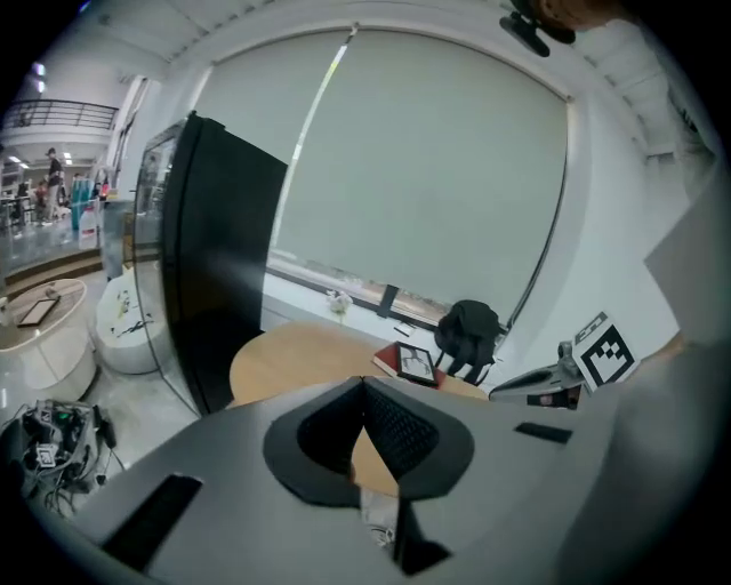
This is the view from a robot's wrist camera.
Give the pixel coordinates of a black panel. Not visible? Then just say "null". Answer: (217,274)
